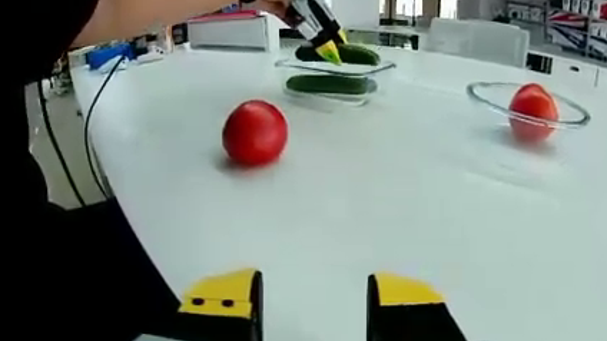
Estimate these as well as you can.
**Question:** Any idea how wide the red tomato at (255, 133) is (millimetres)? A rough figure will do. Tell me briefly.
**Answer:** That'd be about 67 mm.

